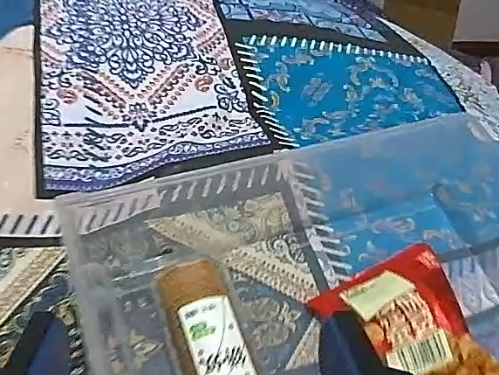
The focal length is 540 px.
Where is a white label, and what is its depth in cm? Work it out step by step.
Position in the image: (207, 321)
Opposite edges: (195, 364), (247, 347)
Size in pixels = sqrt((247 - 195)^2 + (364 - 347)^2) = 55 px
Physical size: about 2.6 cm
Distance from the camera = focal length * physical size / size in pixels = 540 * 2.6 / 55 = 25.5 cm
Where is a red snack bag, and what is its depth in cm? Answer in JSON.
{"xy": [406, 305], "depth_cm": 26.3}
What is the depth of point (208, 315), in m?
0.253
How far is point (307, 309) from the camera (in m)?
0.296
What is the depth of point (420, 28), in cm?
123.0
